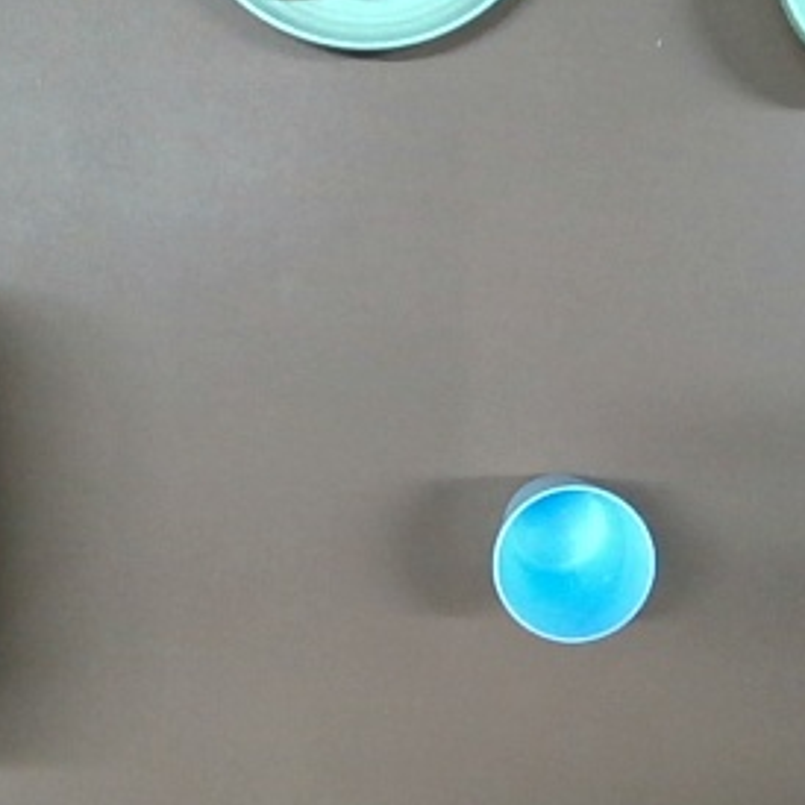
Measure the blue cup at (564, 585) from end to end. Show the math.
True size ≈ 8.4 cm
Edge pixels: (544, 638), (602, 488)
Apparent size = √((602 - 544)² + (638 - 488)²) = 161 px
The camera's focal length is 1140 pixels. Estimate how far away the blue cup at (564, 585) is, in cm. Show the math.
Distance from the camera = focal length × true size / apparent size = 1140 × 8.4 / 161 = 59.5 cm
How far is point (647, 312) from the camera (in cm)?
60.5
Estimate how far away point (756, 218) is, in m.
0.59
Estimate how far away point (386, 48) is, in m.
0.57
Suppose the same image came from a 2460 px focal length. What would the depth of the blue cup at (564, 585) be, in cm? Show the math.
Distance from the camera = focal length × true size / apparent size = 2460 × 8.4 / 161 = 128.3 cm
